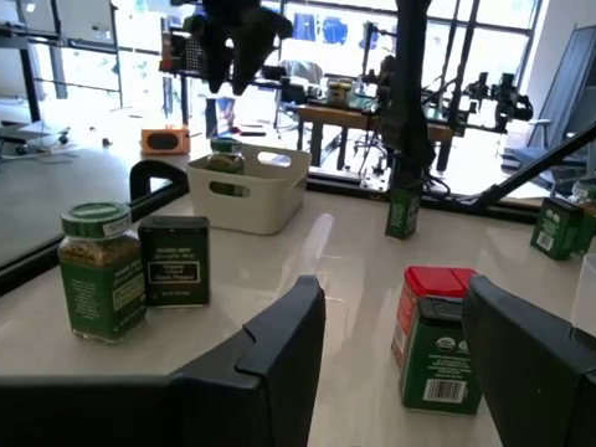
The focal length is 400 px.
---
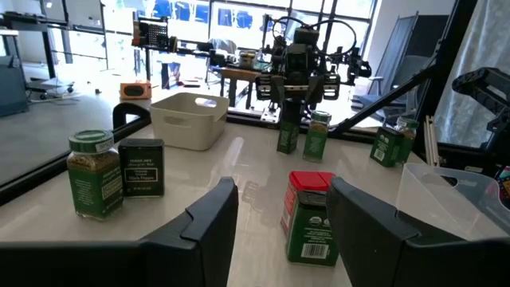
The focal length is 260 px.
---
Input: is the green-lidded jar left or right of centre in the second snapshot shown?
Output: left
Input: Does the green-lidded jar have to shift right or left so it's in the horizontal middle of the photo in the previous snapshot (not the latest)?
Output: right
